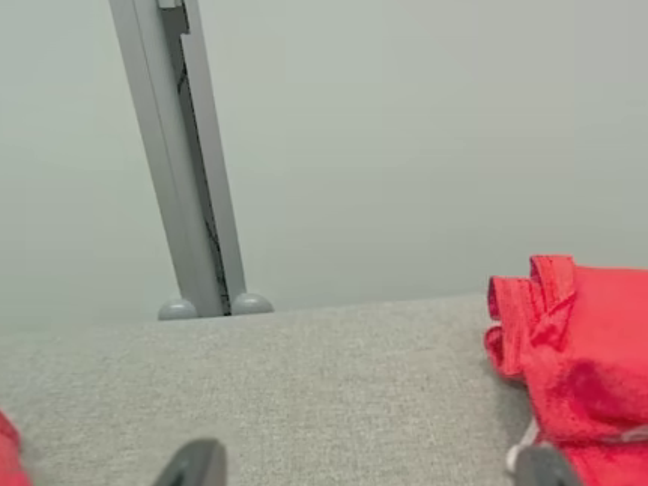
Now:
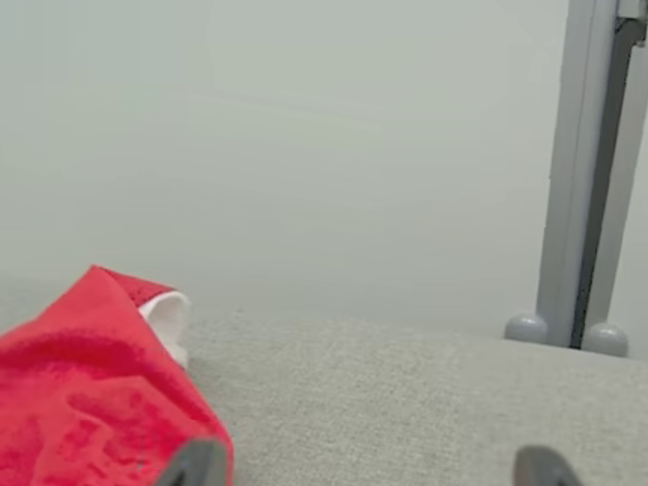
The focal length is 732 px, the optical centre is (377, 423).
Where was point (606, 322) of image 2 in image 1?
[246, 292]
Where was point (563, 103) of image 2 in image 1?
[136, 95]
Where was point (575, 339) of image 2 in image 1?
[224, 311]
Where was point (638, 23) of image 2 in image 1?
[178, 12]
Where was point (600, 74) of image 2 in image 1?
[161, 63]
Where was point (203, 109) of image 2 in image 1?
out of view
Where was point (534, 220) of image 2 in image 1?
[149, 210]
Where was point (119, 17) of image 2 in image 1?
out of view
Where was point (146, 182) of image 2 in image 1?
out of view
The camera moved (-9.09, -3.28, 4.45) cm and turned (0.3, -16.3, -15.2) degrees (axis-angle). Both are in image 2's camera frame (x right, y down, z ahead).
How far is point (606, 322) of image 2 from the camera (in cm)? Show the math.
In image 1: (246, 292)
Lens distortion: small
Without the rotation = (246, 292) rotated by (-0.3, 16.3, 15.2) degrees = (492, 294)
Parallax in x = 492 − 606 = -114 px
Pixels from centre = 492 − 377 = 115 px
Depth = (focal length × move right − pixels from centre × move ahead) ÷ parallax = (732 × (-9.09) − 115 × 4.45) ÷ (-114) = (-6653.88 − 511.75) ÷ (-114) = -7165.63 ÷ (-114) = 62.9 cm
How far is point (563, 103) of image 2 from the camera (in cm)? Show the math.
In image 1: (136, 95)
Lens distortion: small
Without the rotation = (136, 95) rotated by (-0.3, 16.3, 15.2) degrees = (439, 88)
Parallax in x = 439 − 563 = -124 px
Pixels from centre = 439 − 377 = 62 px
Depth = (focal length × move right − pixels from centre × move ahead) ÷ parallax = (732 × (-9.09) − 62 × 4.45) ÷ (-124) = (-6653.88 − 275.9) ÷ (-124) = -6929.78 ÷ (-124) = 55.9 cm
